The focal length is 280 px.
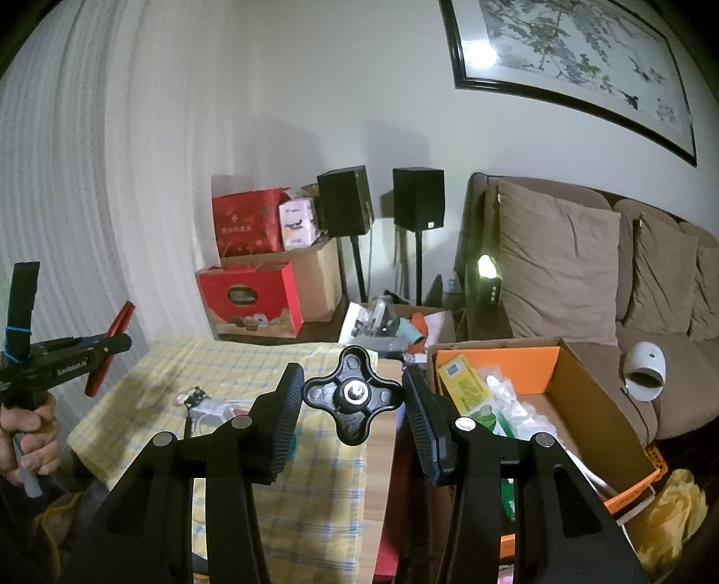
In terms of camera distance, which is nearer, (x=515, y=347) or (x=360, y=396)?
(x=360, y=396)

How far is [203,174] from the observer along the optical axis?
76.5cm

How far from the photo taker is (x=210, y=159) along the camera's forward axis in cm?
81.3

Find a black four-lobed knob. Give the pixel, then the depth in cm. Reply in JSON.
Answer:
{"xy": [353, 394], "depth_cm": 10.9}

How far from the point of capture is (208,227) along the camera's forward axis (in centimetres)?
83.6

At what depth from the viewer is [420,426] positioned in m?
0.085

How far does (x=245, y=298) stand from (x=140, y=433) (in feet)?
1.894

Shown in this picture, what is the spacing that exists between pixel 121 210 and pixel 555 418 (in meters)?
0.988

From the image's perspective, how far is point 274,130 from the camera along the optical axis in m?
1.072

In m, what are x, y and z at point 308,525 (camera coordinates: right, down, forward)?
(-0.048, 0.246, 0.222)

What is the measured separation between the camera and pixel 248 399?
0.412 meters

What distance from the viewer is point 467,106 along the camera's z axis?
86.1 cm

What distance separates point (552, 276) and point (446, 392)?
2.219 feet

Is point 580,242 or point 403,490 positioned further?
point 580,242

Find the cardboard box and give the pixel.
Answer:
[598, 404]

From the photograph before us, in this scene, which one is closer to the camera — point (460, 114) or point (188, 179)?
point (188, 179)

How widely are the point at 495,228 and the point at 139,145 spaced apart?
3.741ft

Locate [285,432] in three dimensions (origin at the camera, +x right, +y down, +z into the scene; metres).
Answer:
(-0.022, 0.045, 0.082)

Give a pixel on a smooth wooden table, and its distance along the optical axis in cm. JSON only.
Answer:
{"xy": [382, 449], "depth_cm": 31.8}

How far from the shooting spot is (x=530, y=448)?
0.063 meters
